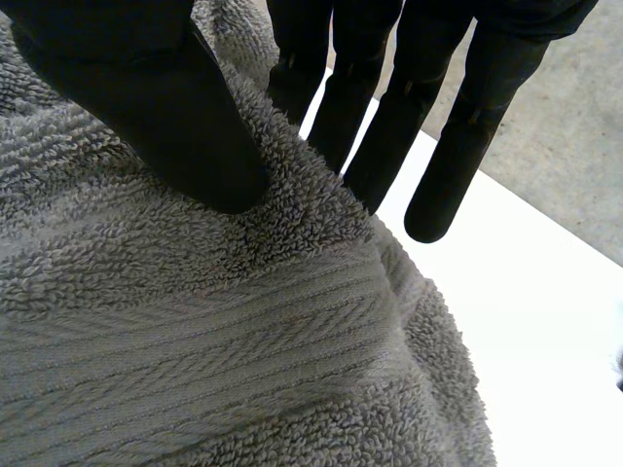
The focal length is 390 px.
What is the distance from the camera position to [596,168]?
0.568 m

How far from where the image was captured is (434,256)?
288 millimetres

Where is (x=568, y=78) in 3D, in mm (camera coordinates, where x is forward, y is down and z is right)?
(557, -223, 381)

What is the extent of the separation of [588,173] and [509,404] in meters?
0.528

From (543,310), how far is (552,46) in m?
0.452

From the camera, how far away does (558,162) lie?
1.936 feet

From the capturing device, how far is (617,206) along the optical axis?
1.859ft

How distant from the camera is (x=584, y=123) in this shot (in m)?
0.560

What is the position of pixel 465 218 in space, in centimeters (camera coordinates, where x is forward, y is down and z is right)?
(39.4, -1.2, 16.2)

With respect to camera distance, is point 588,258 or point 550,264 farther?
point 588,258

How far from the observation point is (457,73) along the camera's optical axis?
0.626 meters

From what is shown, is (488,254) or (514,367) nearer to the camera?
(514,367)

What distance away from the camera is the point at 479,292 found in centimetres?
27.7

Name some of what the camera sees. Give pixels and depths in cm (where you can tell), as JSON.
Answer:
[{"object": "white table", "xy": [545, 311], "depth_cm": 30.4}, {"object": "towel", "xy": [195, 341]}]

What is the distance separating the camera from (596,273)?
0.472 metres

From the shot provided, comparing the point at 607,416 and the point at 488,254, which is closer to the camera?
the point at 607,416

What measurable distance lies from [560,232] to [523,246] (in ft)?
0.715

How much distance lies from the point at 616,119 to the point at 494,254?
0.375 meters
